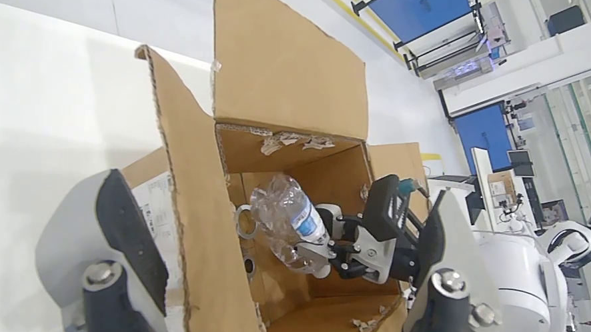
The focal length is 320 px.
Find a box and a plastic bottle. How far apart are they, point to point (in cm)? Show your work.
Box: pixel (289, 90), depth ≈ 32.0 cm
Plastic bottle: pixel (283, 209), depth ≈ 38.3 cm
Offset across the image ≈ 12.6 cm
Depth offset = 38.3 − 32.0 = 6.3 cm
Straight-line distance = √(offset across the image² + depth offset²) = √(12.6² + 6.3²) = 14.1 cm
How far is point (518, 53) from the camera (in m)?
4.682
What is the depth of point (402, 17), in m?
3.363
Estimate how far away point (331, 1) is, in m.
2.680
